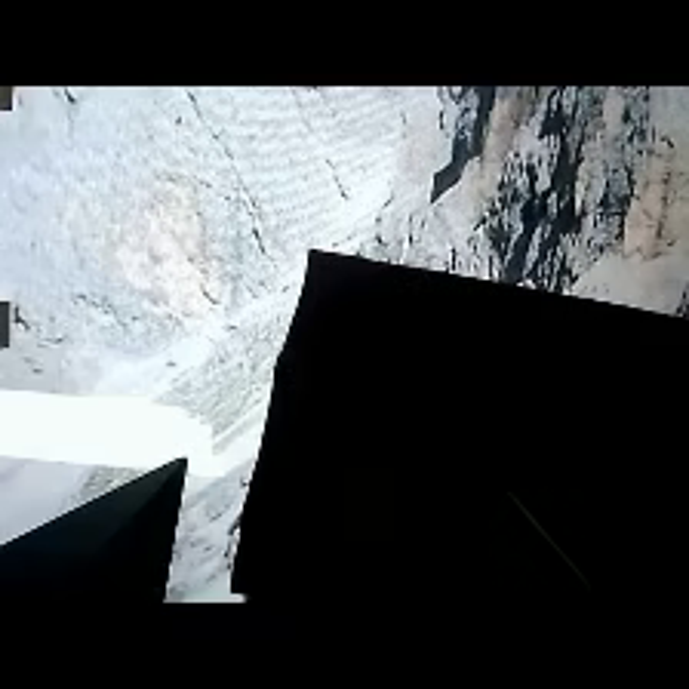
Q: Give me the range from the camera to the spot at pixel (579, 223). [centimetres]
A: 37.8
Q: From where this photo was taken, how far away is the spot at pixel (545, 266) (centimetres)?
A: 37.9
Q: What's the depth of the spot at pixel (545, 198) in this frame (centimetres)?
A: 37.5
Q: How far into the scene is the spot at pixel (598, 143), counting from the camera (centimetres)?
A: 37.4
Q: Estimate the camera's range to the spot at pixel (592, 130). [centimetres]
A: 37.3
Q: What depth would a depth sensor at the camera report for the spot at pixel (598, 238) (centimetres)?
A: 37.9
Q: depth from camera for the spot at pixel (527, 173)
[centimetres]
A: 37.3
